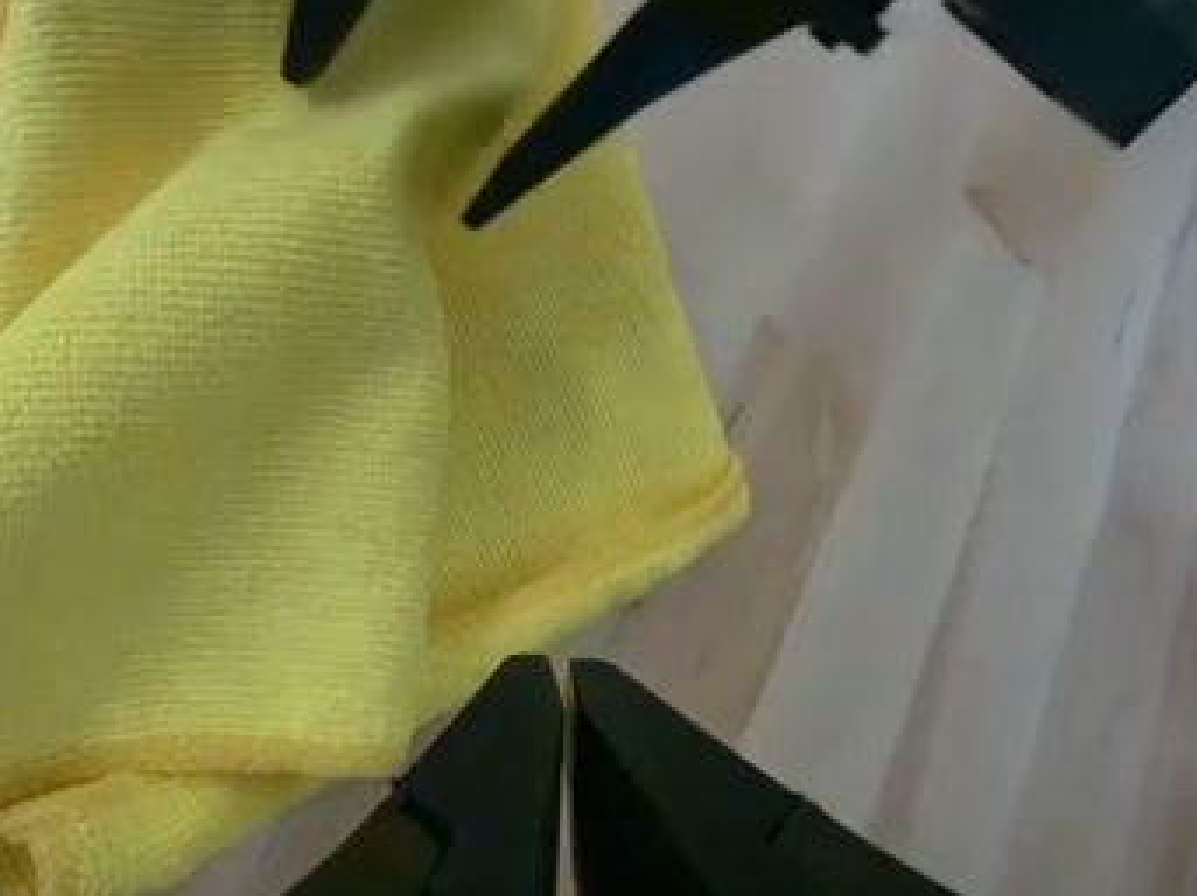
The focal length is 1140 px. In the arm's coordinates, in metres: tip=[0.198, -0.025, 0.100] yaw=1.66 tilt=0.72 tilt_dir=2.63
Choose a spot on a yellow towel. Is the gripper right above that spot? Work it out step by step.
Yellow towel: at (313, 446)
Going straight down, the gripper lands at: (355, 729)
Error right in the picture: about -0.009 m
Error up in the picture: about 0.039 m
Picture right, in the arm's axes = (cos(yaw), sin(yaw)) = (cos(1.66), sin(1.66)) = (-0.089, 0.996)
Picture up, in the arm's axes = (-sin(yaw), cos(yaw)) = (-0.996, -0.089)
Move = error right * picture right + error up * picture up = -0.009 * (-0.089, 0.996) + 0.039 * (-0.996, -0.089) = (-0.038, -0.012) m
New position = tip + move = (0.198, -0.025) + (-0.038, -0.012) = (0.160, -0.037) m
Length of the move = sqrt((-0.038)^2 + (-0.012)^2) = 0.040 m
Lined up (within 0.02 m)? 0.040 >= 0.02, so no
